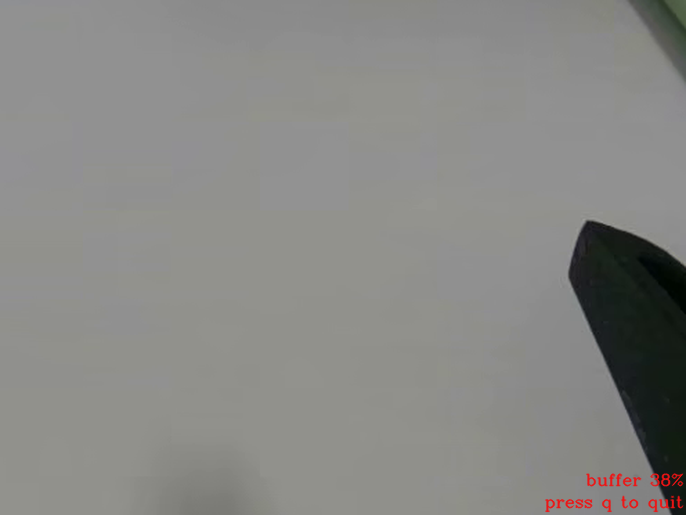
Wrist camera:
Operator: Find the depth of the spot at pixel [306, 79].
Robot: about 13.5 inches
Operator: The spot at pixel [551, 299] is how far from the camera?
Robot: about 10.7 inches
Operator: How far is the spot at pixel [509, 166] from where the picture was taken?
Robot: about 12.4 inches
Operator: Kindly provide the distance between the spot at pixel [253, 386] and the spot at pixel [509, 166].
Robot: about 5.1 inches
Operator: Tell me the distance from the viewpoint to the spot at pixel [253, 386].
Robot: about 9.1 inches
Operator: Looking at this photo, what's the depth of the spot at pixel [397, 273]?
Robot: about 10.6 inches
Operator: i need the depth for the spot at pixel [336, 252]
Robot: about 10.7 inches
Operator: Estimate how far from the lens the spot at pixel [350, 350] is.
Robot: about 9.6 inches
